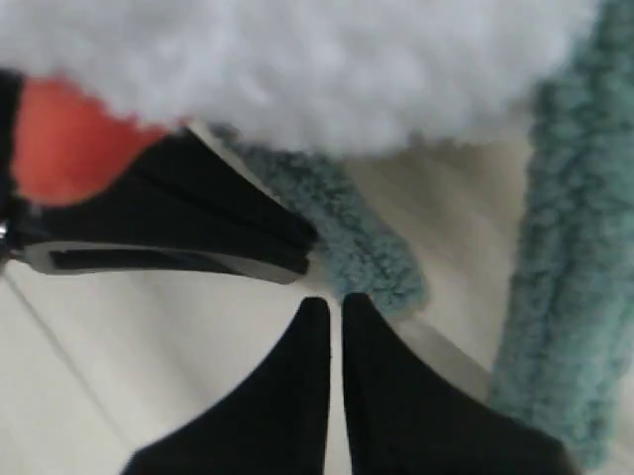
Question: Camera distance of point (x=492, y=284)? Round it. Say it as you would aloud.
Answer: sixteen centimetres

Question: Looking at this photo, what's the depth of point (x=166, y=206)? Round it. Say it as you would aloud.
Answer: twelve centimetres

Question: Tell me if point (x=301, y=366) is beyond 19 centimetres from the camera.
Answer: no

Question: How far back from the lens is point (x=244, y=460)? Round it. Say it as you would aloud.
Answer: five centimetres

